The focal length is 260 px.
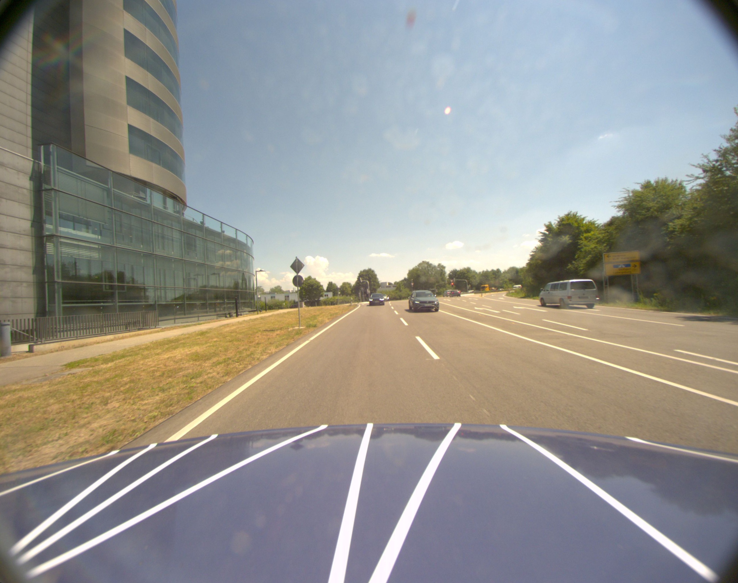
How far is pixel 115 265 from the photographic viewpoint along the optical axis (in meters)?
14.7

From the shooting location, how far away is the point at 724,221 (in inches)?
535

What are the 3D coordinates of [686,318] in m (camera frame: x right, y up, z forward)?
(13.45, -1.05, 11.04)

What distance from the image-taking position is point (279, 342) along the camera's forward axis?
9.59 meters

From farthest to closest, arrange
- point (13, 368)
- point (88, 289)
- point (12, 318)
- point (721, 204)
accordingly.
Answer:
point (721, 204)
point (88, 289)
point (12, 318)
point (13, 368)

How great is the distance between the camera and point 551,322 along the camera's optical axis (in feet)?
36.7

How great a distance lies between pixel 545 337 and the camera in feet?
27.4

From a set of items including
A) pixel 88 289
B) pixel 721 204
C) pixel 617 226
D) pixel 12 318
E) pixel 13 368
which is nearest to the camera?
pixel 13 368

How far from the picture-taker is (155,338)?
1321cm

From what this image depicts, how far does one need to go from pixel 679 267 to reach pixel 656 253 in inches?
67.5

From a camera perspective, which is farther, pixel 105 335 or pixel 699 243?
pixel 699 243

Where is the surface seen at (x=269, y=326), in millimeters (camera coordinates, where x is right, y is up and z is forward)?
(-5837, -1831, 15002)

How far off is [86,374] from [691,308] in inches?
1039

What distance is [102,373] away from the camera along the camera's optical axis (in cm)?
714

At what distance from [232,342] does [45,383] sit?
4.65m

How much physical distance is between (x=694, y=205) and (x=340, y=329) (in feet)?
77.9

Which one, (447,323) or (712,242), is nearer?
(447,323)

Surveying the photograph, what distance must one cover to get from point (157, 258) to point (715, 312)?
1248 inches

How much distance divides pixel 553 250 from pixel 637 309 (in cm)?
2278

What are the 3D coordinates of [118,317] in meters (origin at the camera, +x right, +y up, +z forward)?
(-12.88, -1.16, 13.22)

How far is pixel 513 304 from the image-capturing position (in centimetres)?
2235

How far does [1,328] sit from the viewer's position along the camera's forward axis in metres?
10.2

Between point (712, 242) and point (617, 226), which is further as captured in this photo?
point (617, 226)
